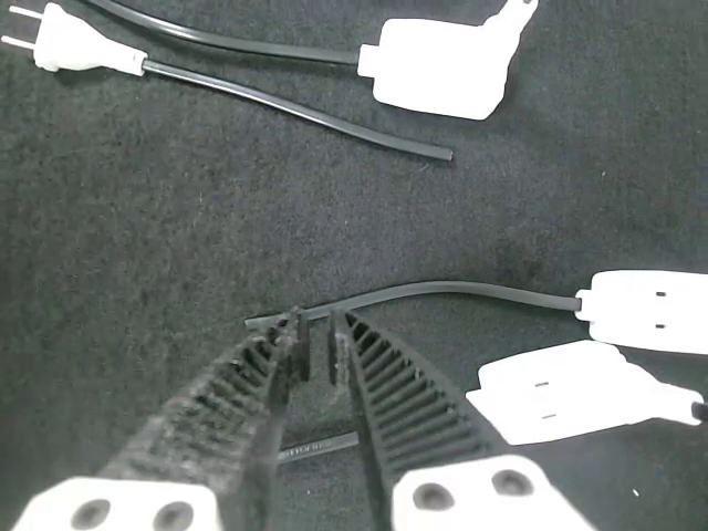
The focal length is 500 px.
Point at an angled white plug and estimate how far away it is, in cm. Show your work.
Location: (434, 66)
Opposite edges: (360, 59), (510, 59)
Size in pixels = 510 - 360 = 150 px
True size: about 5.7 cm
Distance = focal length * true size / size in pixels = 500 * 5.7 / 150 = 19.0 cm
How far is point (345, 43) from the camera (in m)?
0.208
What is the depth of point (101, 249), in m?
0.202
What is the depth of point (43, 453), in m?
0.196
